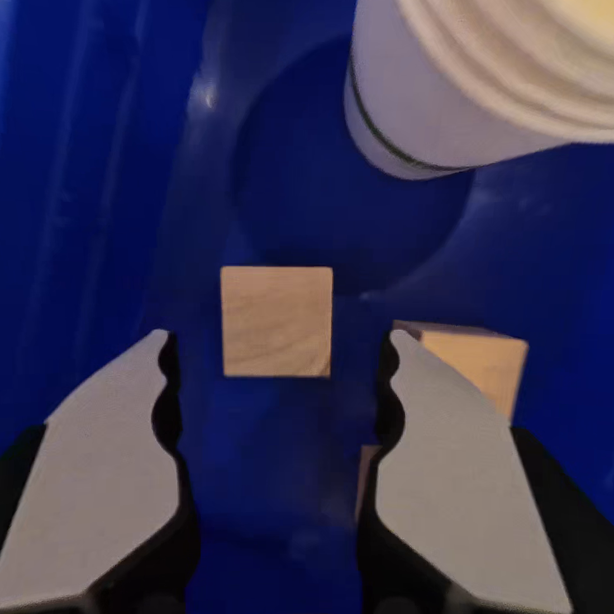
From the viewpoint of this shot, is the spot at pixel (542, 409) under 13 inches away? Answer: Yep.
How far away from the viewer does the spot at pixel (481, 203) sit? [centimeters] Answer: ~20.1 centimeters.
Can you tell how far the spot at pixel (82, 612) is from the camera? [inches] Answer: ~2.1 inches.
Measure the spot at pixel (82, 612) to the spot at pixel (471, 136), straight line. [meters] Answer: ~0.121 meters.
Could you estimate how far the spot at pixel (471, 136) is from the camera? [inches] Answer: ~4.5 inches.
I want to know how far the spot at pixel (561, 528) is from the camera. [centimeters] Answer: ~6.8 centimeters.
